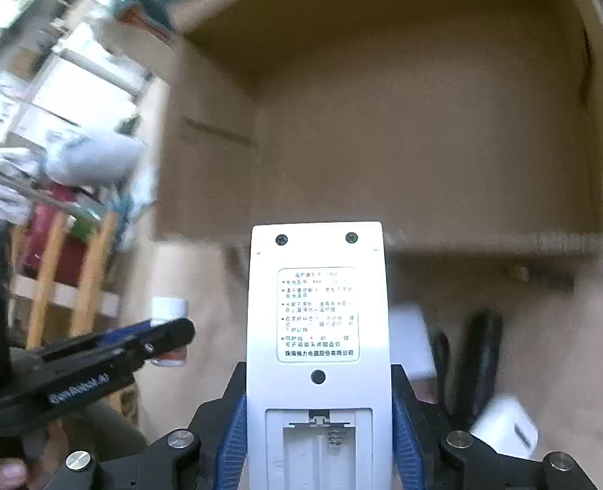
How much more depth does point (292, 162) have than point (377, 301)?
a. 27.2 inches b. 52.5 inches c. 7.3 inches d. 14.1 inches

c

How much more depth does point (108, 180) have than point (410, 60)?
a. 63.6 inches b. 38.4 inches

a

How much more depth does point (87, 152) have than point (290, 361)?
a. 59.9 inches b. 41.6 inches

a

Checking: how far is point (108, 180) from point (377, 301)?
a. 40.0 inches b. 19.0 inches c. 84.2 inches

c

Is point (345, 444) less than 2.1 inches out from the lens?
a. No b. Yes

a

